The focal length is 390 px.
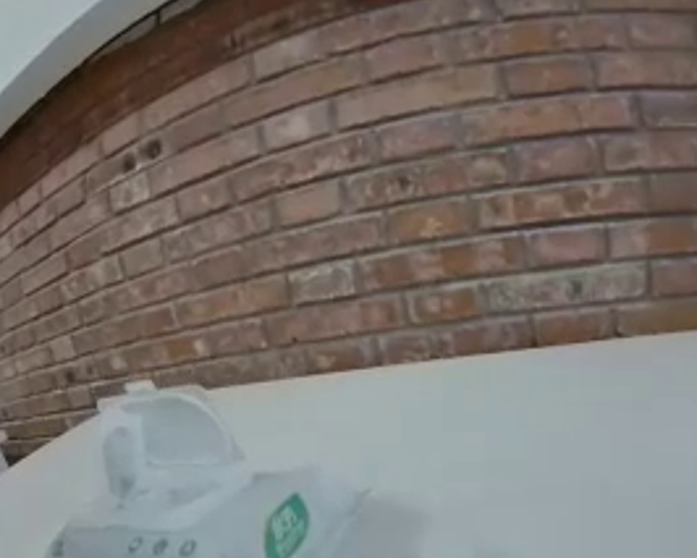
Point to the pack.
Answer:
(213, 538)

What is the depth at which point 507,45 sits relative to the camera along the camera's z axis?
479 millimetres

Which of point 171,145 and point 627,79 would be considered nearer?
point 627,79

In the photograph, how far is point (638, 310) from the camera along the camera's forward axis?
43.2 cm

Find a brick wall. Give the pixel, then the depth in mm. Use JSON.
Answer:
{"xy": [431, 163], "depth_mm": 531}

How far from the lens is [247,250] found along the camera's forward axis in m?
0.65

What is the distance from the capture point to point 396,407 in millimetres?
409

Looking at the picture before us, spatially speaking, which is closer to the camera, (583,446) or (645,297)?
(583,446)

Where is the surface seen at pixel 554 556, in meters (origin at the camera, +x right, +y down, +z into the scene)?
(0.093, 0.134, 0.141)

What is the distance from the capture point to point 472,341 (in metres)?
0.53

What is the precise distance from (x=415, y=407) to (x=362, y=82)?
0.44 metres

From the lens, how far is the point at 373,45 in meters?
0.55

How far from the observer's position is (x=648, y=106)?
412mm

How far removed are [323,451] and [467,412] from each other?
0.462 ft

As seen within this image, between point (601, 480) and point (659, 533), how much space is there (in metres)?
0.06

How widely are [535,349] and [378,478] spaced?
314 millimetres

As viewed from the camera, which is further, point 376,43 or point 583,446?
point 376,43

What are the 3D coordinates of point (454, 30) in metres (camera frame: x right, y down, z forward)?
(0.117, -0.338, 0.503)

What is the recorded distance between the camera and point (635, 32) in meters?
0.41
